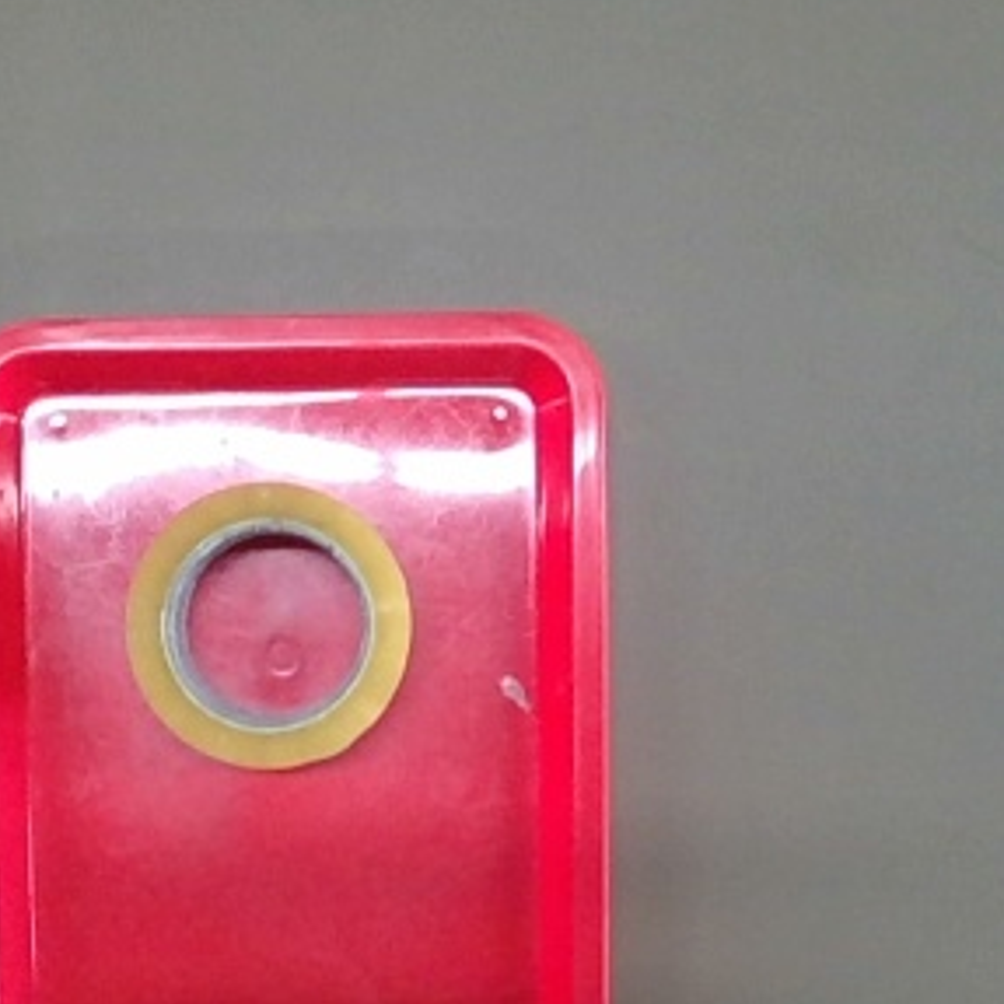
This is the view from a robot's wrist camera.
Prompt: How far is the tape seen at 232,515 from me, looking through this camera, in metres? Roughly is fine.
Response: approximately 0.56 m

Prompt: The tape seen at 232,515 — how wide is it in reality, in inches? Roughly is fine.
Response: approximately 5 in

